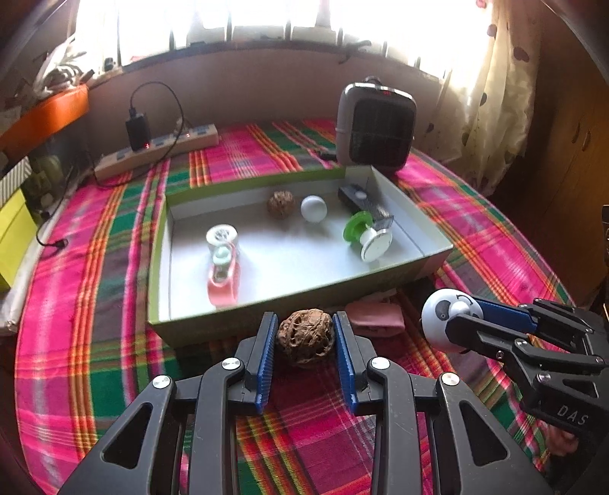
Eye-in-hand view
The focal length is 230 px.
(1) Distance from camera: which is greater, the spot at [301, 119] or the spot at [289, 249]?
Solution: the spot at [301, 119]
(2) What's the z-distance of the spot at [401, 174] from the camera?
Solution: 34.7 centimeters
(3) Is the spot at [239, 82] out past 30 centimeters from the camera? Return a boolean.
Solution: true
